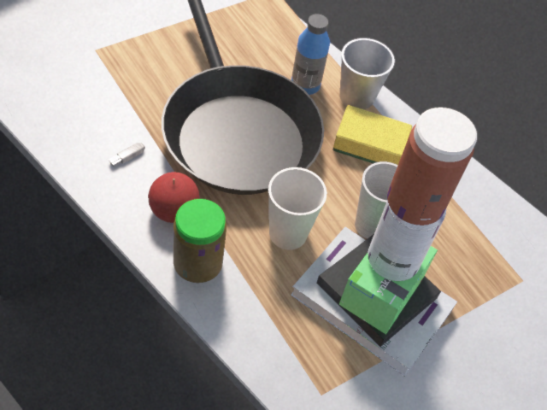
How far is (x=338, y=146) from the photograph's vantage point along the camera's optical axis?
1.215 metres

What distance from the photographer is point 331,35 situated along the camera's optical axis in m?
2.700

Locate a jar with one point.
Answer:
(199, 240)

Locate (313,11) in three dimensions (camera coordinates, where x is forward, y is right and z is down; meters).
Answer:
(2.759, 0.137, -0.666)

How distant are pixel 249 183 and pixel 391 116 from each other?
271 millimetres

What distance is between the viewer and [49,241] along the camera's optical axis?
1978 mm

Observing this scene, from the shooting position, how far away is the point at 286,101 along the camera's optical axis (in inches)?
49.24

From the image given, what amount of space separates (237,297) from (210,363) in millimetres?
960

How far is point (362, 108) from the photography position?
1280 mm

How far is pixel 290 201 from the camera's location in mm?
1116

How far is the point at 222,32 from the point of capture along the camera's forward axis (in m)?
1.349

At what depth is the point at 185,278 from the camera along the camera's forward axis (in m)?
1.063

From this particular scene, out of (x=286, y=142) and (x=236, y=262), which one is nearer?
(x=236, y=262)

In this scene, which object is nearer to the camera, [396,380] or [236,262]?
[396,380]

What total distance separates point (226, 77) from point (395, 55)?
5.034 ft

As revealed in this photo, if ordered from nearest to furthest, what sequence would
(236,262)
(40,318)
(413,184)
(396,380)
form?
1. (413,184)
2. (396,380)
3. (236,262)
4. (40,318)

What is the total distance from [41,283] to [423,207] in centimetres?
144.4

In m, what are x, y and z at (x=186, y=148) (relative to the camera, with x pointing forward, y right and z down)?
(1.195, -0.129, -0.085)

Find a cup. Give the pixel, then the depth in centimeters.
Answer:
[294,198], 111.2 centimeters
